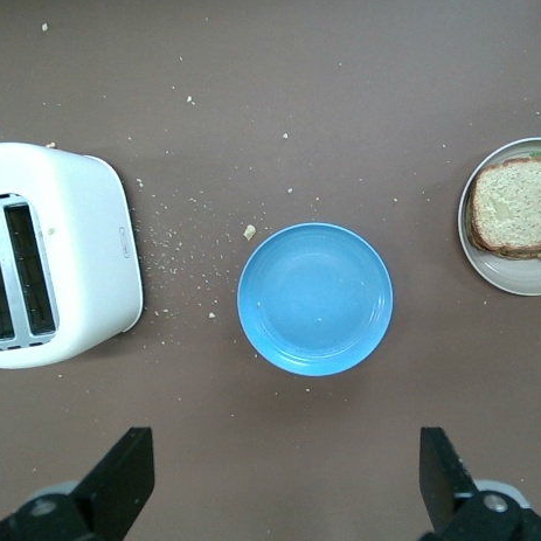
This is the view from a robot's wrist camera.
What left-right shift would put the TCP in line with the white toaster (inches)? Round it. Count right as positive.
-10
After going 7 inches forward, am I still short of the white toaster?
Yes
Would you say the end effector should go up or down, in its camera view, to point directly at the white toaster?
up
